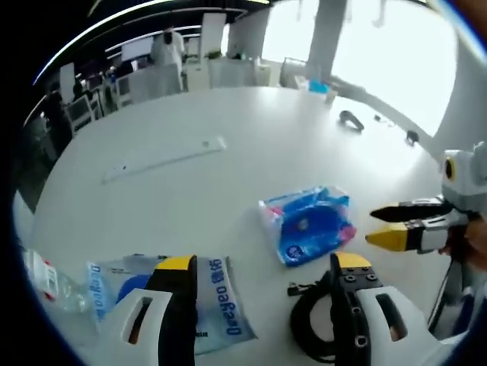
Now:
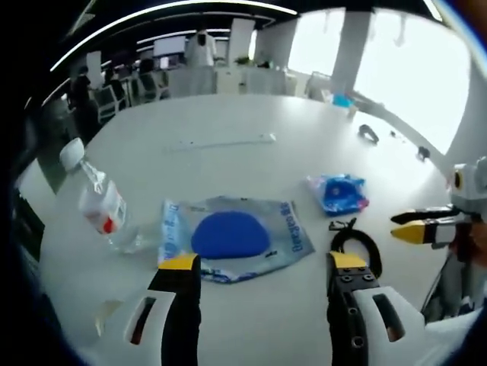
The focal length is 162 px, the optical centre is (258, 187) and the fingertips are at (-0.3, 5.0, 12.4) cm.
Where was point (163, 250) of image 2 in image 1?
[97, 317]
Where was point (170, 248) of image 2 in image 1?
[101, 314]
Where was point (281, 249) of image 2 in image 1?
[213, 330]
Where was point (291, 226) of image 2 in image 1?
[224, 301]
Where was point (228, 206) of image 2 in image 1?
[146, 267]
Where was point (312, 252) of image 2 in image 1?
[253, 338]
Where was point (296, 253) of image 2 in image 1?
[233, 337]
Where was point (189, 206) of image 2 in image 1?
[109, 267]
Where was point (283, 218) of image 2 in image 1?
[213, 287]
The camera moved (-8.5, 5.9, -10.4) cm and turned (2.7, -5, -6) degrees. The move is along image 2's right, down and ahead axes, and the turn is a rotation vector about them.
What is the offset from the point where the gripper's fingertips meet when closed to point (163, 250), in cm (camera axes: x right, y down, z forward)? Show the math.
In image 1: (97, 317)
Lens distortion: too large to triangulate
Depth ≈ 17.8 cm
Right of the camera ≈ -12.7 cm
Down from the camera ≈ 8.5 cm
From the fingertips = (right, down, depth) - fingertips = (-12.7, 8.5, 17.8) - (-0.3, 5.0, 12.4) = (-12.4, 3.5, 5.4) cm
Would the fingertips close on that exact spot? no
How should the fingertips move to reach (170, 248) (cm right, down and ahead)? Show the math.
In image 1: (101, 314)
Lens distortion: too large to triangulate
Depth ≈ 18.6 cm
Right of the camera ≈ -12.1 cm
Down from the camera ≈ 8.3 cm
From the fingertips = (right, down, depth) - fingertips = (-12.1, 8.3, 18.6) - (-0.3, 5.0, 12.4) = (-11.8, 3.3, 6.2) cm
Would the fingertips close on that exact spot? no
